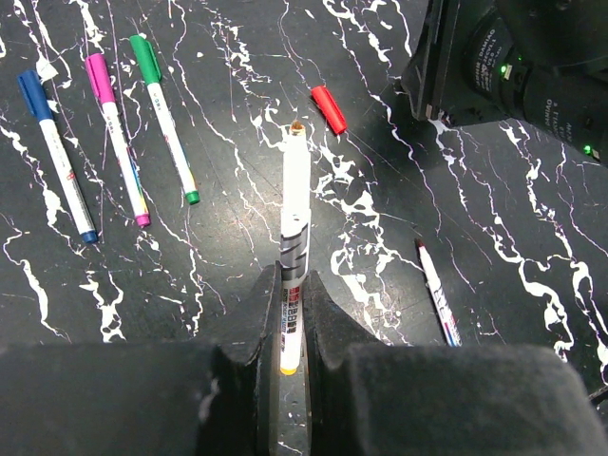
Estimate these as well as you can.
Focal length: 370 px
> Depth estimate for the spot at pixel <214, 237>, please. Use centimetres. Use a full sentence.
The spot at pixel <214, 237> has a depth from the camera of 29.9 cm.
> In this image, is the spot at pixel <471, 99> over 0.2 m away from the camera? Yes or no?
Yes
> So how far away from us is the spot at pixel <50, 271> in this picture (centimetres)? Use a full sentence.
The spot at pixel <50, 271> lies at roughly 28.2 cm from the camera.
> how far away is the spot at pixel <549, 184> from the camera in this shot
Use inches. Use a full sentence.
The camera is separated from the spot at pixel <549, 184> by 13.2 in.
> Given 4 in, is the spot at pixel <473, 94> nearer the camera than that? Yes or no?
No
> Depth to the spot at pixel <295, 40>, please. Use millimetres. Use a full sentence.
The spot at pixel <295, 40> is at a depth of 319 mm.
